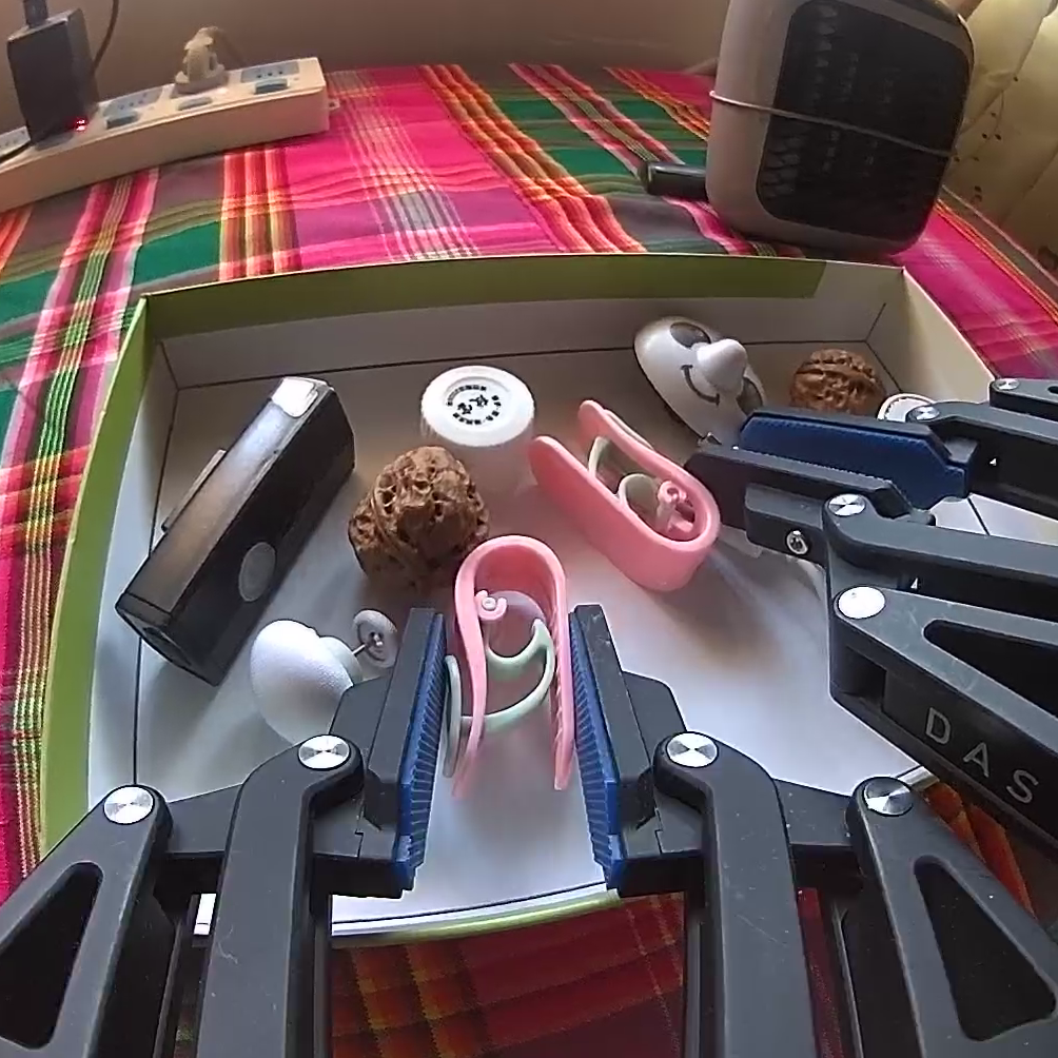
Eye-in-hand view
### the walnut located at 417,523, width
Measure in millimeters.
24

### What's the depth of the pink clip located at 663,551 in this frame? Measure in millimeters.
133

